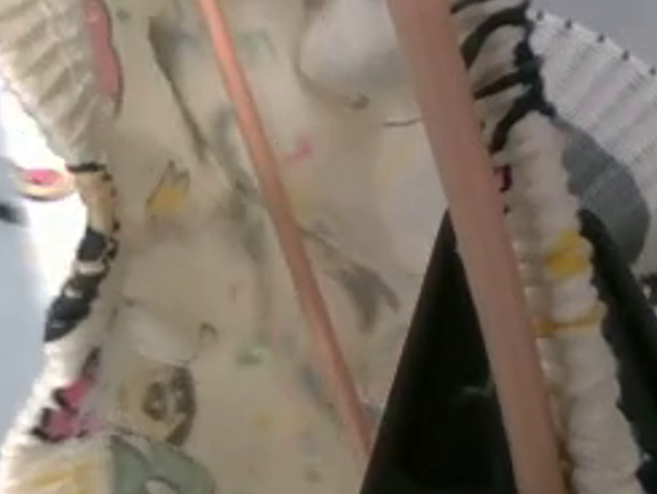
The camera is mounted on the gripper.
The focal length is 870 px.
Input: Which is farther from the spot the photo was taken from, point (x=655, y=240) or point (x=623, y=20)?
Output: point (x=623, y=20)
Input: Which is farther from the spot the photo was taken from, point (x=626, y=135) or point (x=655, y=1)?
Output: point (x=655, y=1)
